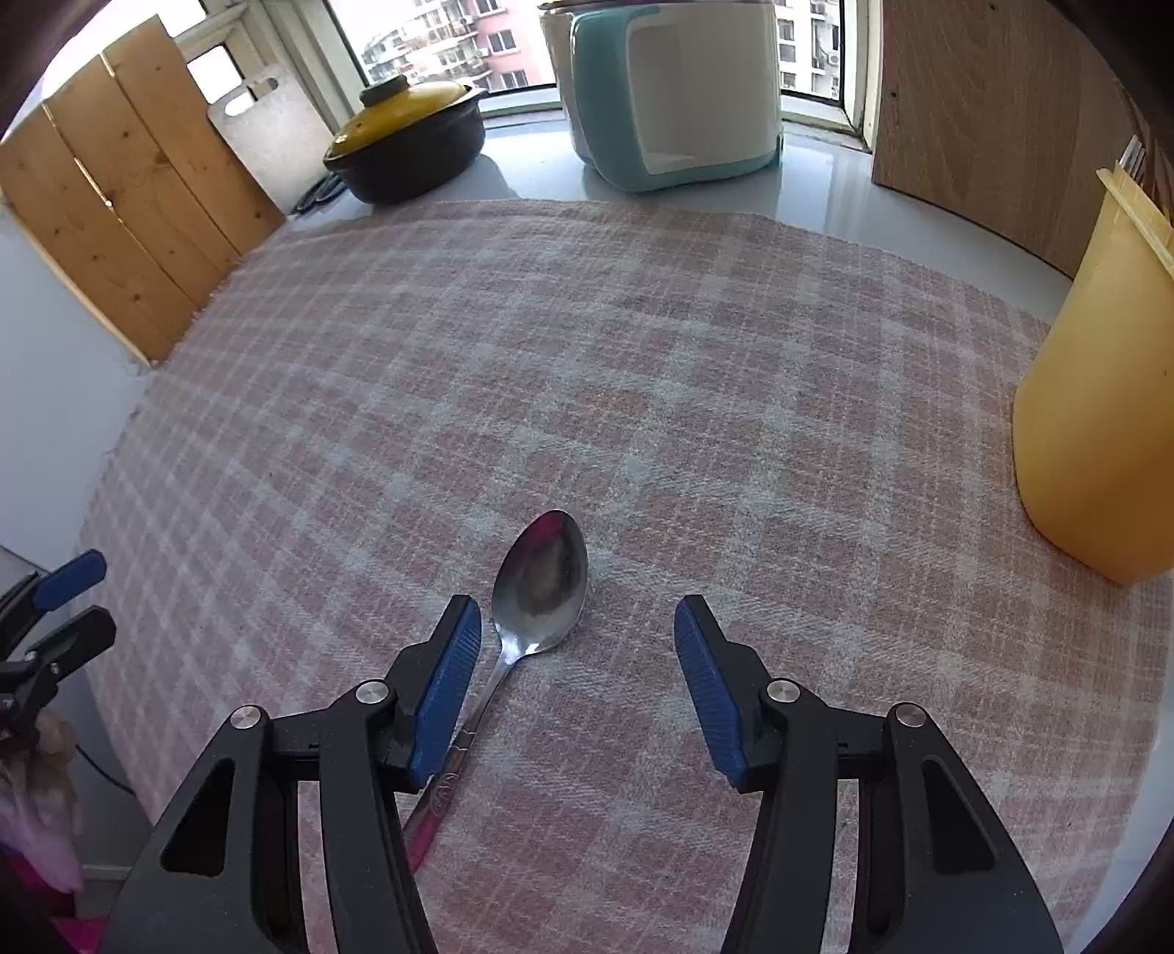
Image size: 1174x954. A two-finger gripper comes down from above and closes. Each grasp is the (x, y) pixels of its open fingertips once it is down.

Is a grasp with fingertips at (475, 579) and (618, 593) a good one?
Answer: Yes

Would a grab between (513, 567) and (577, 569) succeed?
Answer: No

